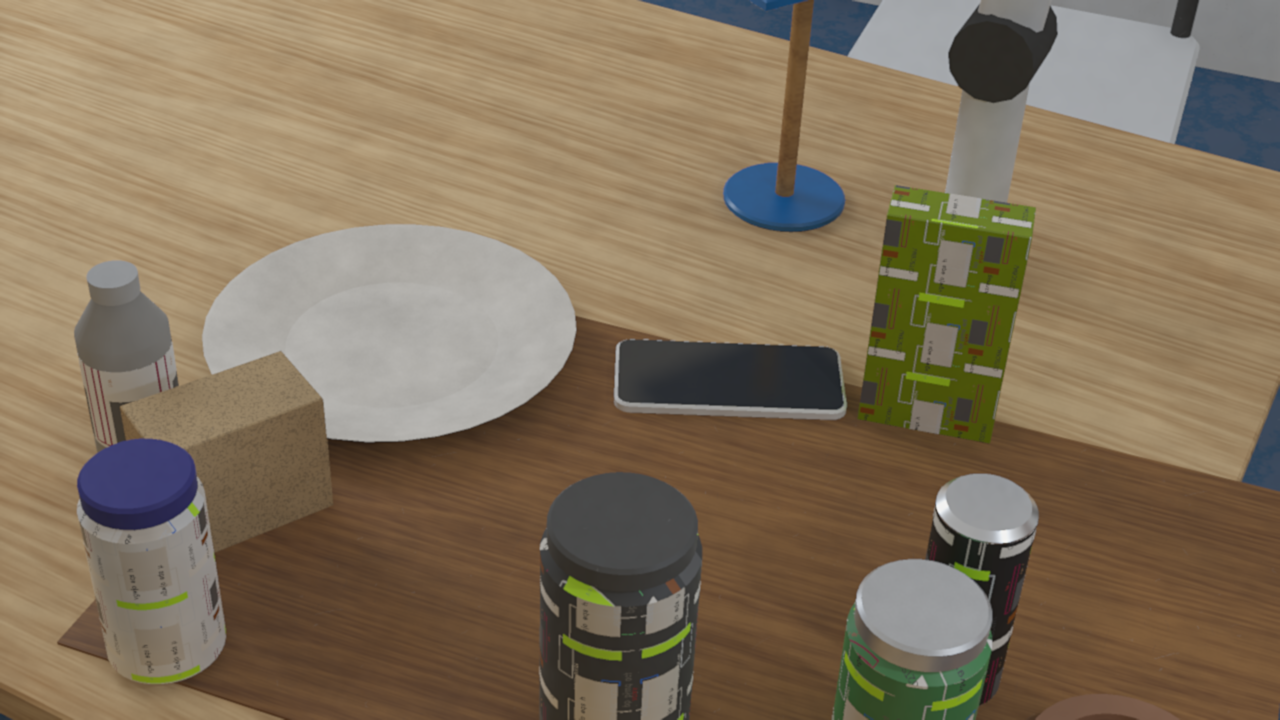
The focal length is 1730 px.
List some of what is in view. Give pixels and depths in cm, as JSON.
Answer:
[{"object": "phone", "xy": [729, 379], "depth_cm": 118.2}, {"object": "box", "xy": [246, 444], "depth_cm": 100.9}]

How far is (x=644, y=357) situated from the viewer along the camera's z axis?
1199 mm

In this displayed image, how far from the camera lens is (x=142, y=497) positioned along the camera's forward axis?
34.76 inches

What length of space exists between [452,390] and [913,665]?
0.45 metres

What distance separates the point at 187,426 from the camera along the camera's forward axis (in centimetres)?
100.0

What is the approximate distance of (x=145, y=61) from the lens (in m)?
1.54

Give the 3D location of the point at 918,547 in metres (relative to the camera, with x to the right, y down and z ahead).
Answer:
(0.172, 0.116, 1.066)

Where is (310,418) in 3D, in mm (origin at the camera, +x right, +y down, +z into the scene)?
(-196, 35, 1028)

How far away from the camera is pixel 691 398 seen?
1.16 metres

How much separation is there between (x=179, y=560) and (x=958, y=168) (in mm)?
640

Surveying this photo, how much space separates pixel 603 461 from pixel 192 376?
29.3 cm

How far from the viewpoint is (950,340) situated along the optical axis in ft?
3.64

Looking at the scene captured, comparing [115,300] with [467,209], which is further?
[467,209]

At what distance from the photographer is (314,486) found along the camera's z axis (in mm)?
1059

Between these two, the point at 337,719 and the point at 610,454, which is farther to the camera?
the point at 610,454

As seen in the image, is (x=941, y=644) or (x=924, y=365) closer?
(x=941, y=644)

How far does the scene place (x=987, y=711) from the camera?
96.1cm

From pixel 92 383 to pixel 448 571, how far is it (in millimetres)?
251
